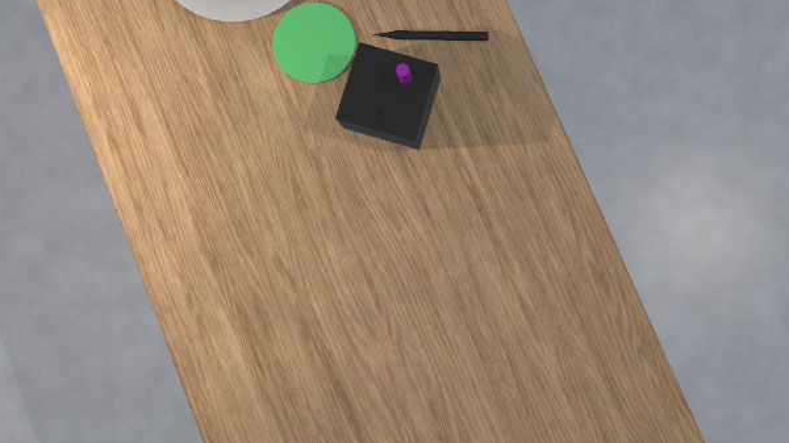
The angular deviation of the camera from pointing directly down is 6 degrees.
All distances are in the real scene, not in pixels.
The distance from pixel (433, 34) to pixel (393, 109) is 12.5 cm.
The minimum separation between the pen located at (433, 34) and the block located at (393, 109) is 2.6 cm.
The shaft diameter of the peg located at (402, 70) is 1.4 cm.
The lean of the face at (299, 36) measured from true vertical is 90 degrees.
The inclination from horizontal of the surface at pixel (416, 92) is 0 degrees.
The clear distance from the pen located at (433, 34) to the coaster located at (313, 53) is 2.1 cm.
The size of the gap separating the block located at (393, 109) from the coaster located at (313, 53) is 1.6 cm.
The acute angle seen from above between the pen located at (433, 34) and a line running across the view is 1 degree.
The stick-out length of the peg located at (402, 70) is 4.0 cm.
